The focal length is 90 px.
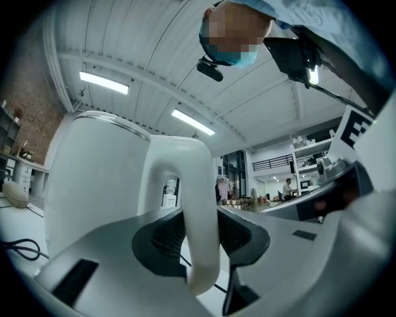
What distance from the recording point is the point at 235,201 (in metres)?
3.19

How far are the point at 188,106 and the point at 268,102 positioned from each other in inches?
72.87

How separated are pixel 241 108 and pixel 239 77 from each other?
29.38 inches

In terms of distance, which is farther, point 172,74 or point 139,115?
point 139,115

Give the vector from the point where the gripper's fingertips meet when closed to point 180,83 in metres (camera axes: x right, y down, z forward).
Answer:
(-0.360, -1.528, 1.381)

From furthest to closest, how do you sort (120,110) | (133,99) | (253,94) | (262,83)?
(120,110) → (133,99) → (253,94) → (262,83)

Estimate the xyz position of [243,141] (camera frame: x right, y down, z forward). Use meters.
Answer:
(1.495, -0.611, 2.955)

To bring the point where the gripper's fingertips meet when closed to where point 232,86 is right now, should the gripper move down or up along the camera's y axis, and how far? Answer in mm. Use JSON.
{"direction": "up", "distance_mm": 1458}

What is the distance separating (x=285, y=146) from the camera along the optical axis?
5.24 meters

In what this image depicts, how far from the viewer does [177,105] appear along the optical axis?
2.03 metres

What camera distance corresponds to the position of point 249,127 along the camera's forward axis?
2.50m

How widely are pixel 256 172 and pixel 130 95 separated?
788.2 cm

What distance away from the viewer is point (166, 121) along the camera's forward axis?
2.57 metres

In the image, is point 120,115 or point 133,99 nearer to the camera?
point 133,99

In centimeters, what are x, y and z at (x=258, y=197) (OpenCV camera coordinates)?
(468.7, 296.5, 632.1)

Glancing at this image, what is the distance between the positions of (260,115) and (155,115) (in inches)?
111.76

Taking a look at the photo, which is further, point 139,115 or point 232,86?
point 139,115

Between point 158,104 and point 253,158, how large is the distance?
23.876 ft

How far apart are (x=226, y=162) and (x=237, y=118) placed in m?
3.62

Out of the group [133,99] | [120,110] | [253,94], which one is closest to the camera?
[253,94]

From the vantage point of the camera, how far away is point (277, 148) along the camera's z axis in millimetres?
5633

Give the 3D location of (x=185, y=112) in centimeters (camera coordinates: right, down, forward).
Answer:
(-34.1, -121.1, 223.1)

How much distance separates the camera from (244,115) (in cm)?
213.6

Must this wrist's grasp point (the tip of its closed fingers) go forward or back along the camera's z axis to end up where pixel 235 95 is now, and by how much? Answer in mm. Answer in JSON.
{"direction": "forward", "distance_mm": 1539}

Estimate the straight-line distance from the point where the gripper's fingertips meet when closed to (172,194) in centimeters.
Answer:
286.5

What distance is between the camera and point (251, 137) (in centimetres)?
287.6

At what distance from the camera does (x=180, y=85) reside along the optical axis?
5.059 ft
